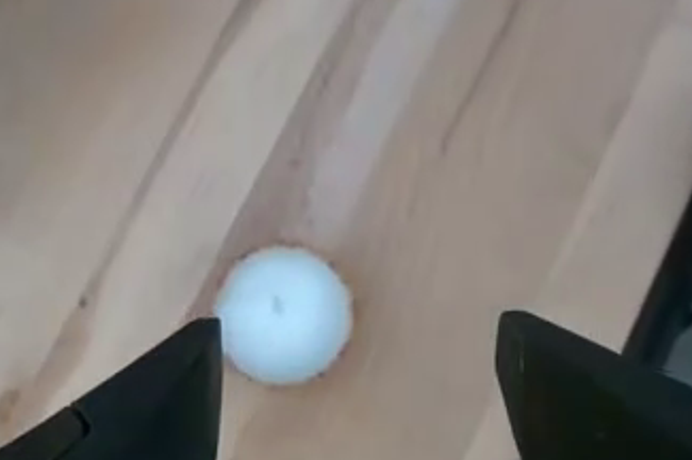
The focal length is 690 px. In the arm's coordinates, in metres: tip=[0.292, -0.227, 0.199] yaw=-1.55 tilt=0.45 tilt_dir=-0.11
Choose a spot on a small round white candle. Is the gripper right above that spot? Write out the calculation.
Small round white candle: pixel (286, 316)
Spot straight below the gripper: (291, 305)
Gap right in the picture ≈ -0.002 m
Gap up in the picture ≈ -0.004 m
Picture right, in the arm's axes = (cos(yaw), sin(yaw)) = (cos(-1.55), sin(-1.55)) = (0.021, -1.000)
Picture up, in the arm's axes = (-sin(yaw), cos(yaw)) = (1.000, 0.021)
Move = gap right × picture right + gap up × picture up = -0.002 × (0.021, -1.000) + (-0.004) × (1.000, 0.021) = (-0.004, 0.002) m
Target = tip + move = (0.292, -0.227) + (-0.004, 0.002) = (0.288, -0.225) m
Length of the move = √((-0.004)² + 0.002²) = 0.004 m
Lined up (within 0.02 m)? 0.004 < 0.02, so yes
